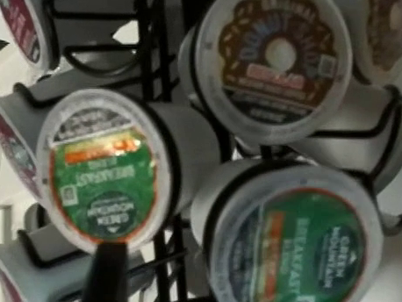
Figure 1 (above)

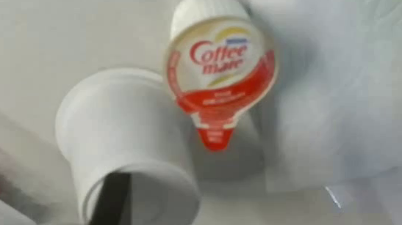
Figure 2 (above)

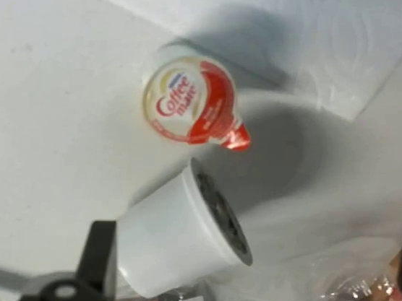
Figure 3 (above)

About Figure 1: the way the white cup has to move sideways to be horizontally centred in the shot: right.
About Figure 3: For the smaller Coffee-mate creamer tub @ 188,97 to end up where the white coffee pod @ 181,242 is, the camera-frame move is 2 mm to the left, 53 mm down and 9 mm forward.
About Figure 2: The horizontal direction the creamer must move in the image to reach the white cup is left.
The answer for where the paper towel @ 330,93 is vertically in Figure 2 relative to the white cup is up.
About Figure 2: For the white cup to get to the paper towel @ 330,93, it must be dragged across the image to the right.
